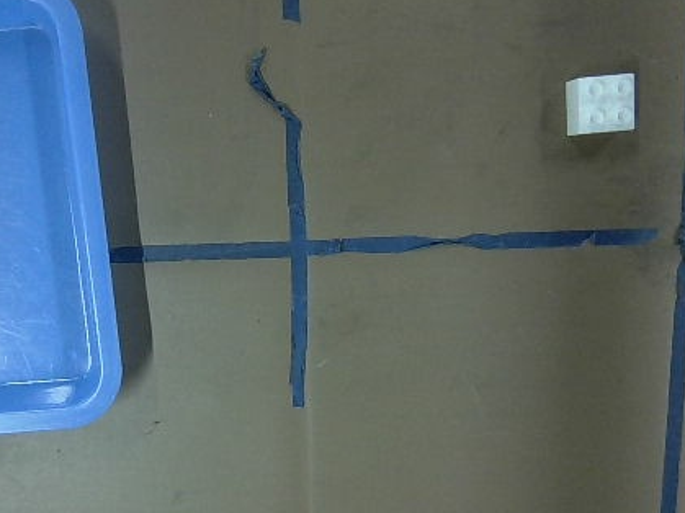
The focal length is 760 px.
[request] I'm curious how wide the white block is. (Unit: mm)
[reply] 35
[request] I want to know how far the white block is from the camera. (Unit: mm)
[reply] 432
